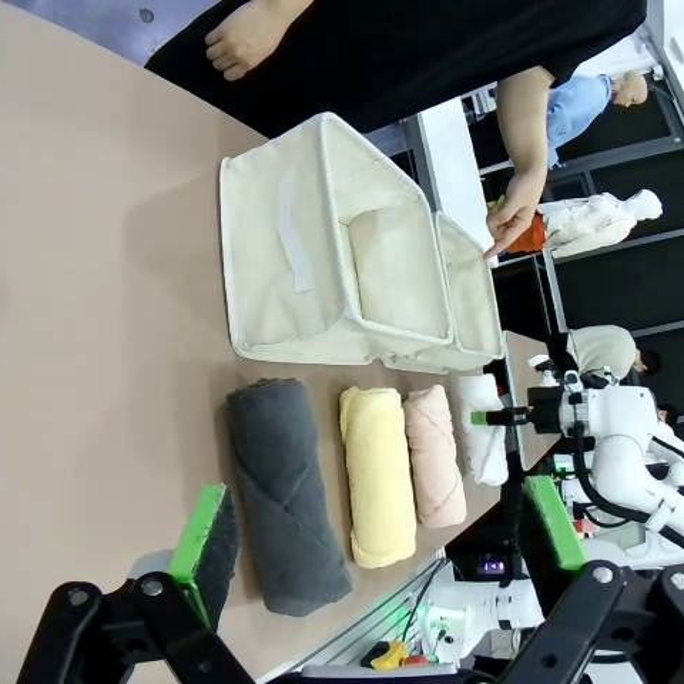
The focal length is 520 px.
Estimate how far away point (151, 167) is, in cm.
42.4
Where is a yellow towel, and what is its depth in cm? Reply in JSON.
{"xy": [382, 537], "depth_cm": 56.6}
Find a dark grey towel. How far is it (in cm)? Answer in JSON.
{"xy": [301, 566], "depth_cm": 40.8}
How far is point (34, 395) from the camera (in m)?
0.293
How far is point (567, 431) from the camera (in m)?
0.876
